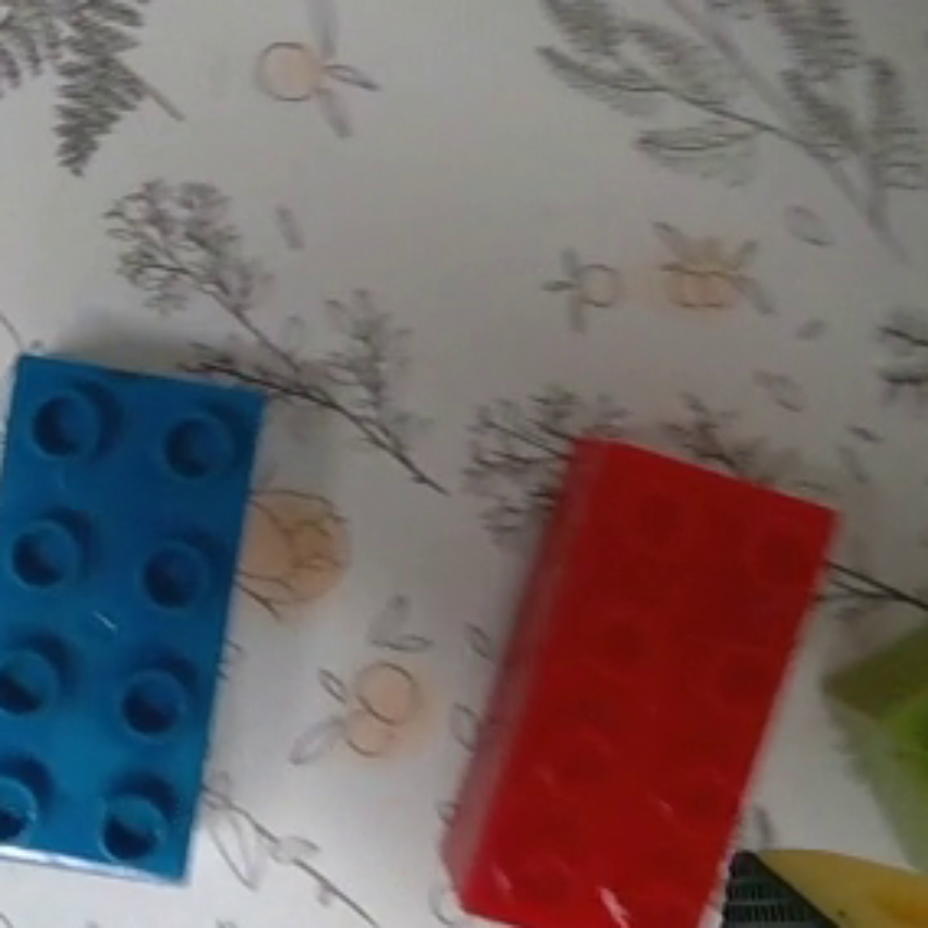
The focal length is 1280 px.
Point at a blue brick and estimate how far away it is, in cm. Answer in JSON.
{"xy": [125, 478], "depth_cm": 15.8}
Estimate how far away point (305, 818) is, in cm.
18.1
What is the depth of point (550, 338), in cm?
17.8
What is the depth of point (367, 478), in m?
0.179
